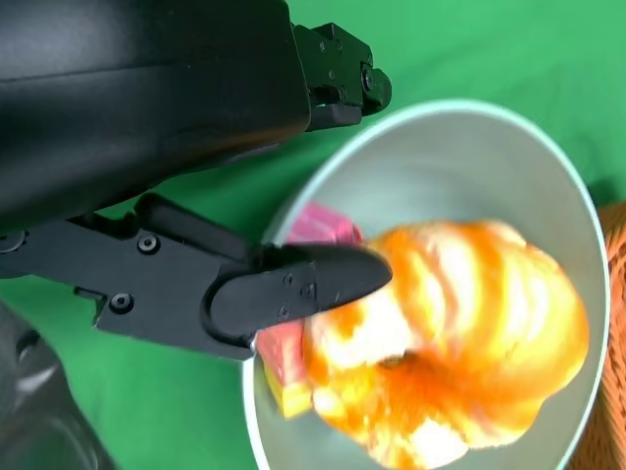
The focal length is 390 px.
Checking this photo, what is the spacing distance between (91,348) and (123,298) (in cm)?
12.9

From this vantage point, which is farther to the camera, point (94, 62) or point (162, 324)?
point (162, 324)

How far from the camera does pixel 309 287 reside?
0.120m

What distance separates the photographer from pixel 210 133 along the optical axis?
2.99 inches

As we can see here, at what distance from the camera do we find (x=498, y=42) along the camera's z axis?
28.7 centimetres

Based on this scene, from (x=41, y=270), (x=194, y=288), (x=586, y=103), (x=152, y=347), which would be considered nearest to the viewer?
(x=41, y=270)

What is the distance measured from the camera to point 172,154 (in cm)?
7.2

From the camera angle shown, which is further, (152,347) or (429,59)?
(429,59)

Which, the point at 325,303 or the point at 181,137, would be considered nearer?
the point at 181,137

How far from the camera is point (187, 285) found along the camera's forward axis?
0.101 metres

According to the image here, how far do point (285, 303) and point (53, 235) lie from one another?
0.203 ft

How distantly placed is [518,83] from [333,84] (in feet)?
0.745

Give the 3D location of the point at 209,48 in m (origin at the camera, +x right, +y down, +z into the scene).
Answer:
(-0.020, -0.036, 0.076)

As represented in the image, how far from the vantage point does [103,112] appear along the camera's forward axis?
6.2cm

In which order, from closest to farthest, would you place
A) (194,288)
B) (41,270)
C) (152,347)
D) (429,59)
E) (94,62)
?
1. (94,62)
2. (41,270)
3. (194,288)
4. (152,347)
5. (429,59)

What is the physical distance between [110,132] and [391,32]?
237 mm

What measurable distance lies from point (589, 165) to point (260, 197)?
11.60 inches

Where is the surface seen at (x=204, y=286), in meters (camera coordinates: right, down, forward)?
(-0.029, 0.014, 0.104)

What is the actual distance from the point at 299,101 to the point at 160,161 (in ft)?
0.129

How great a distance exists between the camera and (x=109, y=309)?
92mm

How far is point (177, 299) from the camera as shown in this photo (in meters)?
0.100

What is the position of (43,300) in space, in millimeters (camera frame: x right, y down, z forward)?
(-130, 31, 187)

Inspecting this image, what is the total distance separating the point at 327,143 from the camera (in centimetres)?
23.9
